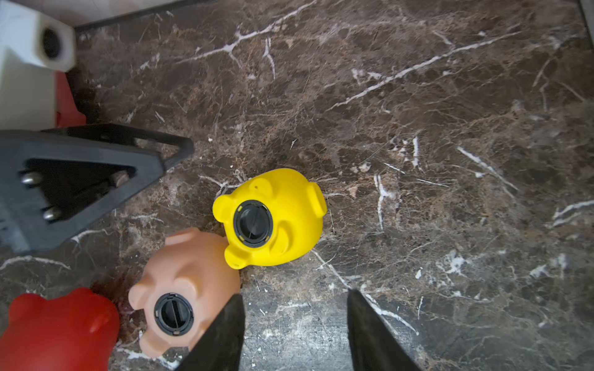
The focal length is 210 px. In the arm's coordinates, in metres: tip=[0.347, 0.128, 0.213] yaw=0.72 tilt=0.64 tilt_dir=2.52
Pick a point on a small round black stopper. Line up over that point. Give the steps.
Small round black stopper: at (252, 219)
Where the gripper would land: (320, 247)
Offset right in the picture ≈ -0.065 m
Offset up in the picture ≈ 0.035 m
Picture right, in the arm's axes = (cos(yaw), sin(yaw)) = (cos(0.72), sin(0.72)) = (0.752, 0.659)
Picture up, in the arm's axes = (-sin(yaw), cos(yaw)) = (-0.659, 0.752)
Move = offset right × picture right + offset up × picture up = -0.065 × (0.752, 0.659) + 0.035 × (-0.659, 0.752) = (-0.072, -0.017) m
Target = tip + move = (0.347, 0.128) + (-0.072, -0.017) = (0.275, 0.111) m
Length of the move = √((-0.072)² + (-0.017)²) = 0.074 m
Lined up to begin with (within 0.02 m)? 0.074 ≥ 0.02, so no
